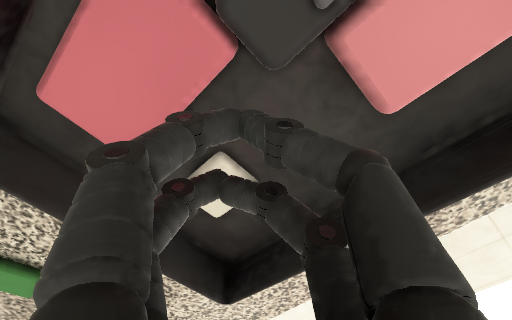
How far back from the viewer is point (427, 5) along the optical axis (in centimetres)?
14.8

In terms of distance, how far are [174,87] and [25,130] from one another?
188 millimetres

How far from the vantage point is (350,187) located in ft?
0.236

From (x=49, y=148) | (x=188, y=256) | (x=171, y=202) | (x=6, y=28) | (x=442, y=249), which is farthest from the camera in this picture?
(x=188, y=256)

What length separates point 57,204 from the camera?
9.70 inches

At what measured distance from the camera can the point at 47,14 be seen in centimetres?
19.5

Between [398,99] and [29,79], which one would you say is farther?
[29,79]

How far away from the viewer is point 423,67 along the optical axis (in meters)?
0.168

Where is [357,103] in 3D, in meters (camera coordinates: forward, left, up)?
(0.224, -0.090, 0.050)

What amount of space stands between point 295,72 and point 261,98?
1.44 inches

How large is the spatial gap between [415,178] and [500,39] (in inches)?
4.95

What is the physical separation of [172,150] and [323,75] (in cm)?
16.3

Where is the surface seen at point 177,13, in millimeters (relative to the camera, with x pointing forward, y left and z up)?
(163, 51, 95)

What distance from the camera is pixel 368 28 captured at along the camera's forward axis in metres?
0.157

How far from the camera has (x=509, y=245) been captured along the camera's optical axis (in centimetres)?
159.6

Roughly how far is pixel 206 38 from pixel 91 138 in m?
0.173

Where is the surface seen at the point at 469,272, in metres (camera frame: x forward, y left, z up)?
(1.743, -1.478, -0.779)

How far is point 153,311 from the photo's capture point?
0.076 metres

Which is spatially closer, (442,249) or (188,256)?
(442,249)

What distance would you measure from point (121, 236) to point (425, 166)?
27.0 cm

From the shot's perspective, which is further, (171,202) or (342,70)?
(342,70)

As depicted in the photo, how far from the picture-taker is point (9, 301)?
1.443 feet

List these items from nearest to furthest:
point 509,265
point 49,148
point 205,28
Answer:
1. point 205,28
2. point 49,148
3. point 509,265
